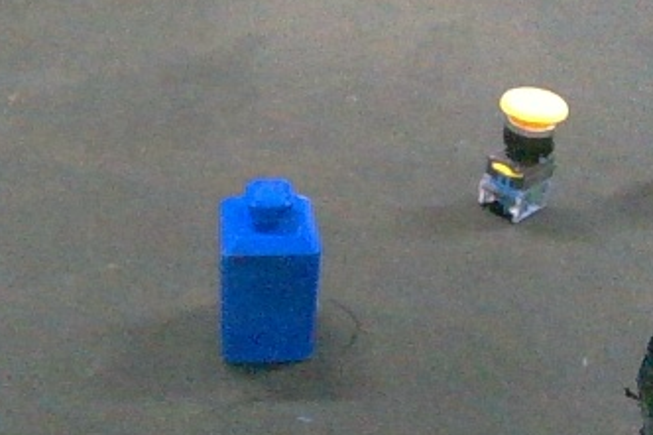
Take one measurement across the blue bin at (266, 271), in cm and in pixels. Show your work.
Real size: about 4.5 cm
Edges: (221, 271), (317, 271)
Apparent size = 317 - 221 = 96 px
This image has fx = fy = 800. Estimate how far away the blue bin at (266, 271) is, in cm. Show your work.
Distance = focal length * real size / apparent size = 800 * 4.5 / 96 = 37.5 cm
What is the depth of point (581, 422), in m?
0.37
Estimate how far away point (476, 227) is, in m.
0.50
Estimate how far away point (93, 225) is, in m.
0.50
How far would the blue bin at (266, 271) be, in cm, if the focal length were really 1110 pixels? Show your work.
Distance = focal length * real size / apparent size = 1110 * 4.5 / 96 = 52.0 cm
